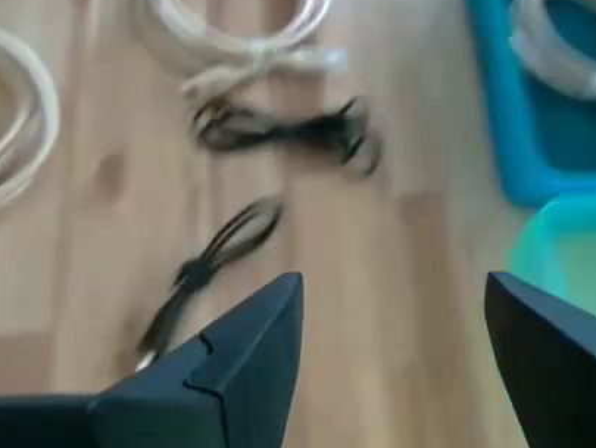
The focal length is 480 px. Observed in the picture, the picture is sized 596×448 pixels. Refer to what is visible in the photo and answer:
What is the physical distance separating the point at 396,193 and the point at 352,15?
0.166 meters

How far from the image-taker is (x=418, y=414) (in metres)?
0.297

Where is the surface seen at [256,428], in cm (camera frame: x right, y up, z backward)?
(-0.6, -3.1, -7.4)

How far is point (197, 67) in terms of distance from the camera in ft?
1.203

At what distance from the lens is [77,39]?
1.239ft

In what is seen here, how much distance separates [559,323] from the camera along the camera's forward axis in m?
0.073

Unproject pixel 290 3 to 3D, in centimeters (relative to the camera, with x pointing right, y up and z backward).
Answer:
(-0.5, 18.5, -39.9)

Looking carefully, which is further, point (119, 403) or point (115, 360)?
point (115, 360)

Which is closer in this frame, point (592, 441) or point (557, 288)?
point (592, 441)

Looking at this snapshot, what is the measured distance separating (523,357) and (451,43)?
37.1 cm

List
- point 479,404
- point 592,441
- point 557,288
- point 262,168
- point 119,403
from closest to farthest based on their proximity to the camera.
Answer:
point 119,403 → point 592,441 → point 557,288 → point 479,404 → point 262,168

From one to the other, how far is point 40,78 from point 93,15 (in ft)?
0.266

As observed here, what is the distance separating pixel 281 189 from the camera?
34.4 cm

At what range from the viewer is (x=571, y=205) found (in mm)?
276

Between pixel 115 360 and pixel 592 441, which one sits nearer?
pixel 592 441

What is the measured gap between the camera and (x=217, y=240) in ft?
1.070

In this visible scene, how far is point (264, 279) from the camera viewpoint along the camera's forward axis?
32.2 cm

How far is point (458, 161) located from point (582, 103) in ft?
0.420

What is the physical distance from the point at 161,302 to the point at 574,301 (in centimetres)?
28.3

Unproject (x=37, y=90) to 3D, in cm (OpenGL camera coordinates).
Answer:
(-17.3, 9.0, -33.8)

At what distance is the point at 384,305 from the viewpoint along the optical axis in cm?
31.8

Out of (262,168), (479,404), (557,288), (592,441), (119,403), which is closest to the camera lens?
(119,403)

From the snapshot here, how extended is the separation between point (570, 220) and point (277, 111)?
0.224 meters
